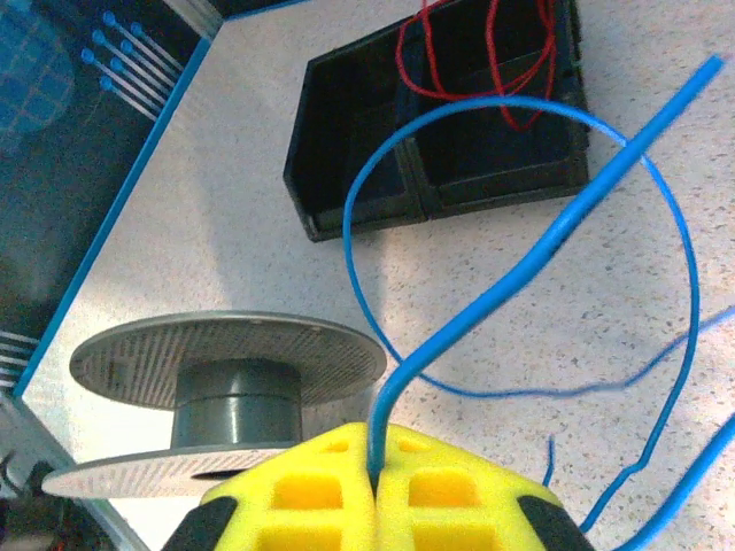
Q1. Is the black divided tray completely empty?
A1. No, there is some thin red wire or cord in it.

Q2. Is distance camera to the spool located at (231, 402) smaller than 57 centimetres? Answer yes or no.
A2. yes

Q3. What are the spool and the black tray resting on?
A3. They are resting on a light, speckled flat surface.

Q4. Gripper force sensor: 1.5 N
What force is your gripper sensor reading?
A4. My gripper force sensor is reading 1.5 N.

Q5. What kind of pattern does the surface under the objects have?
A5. It is pale with a pattern of small darker speckles.

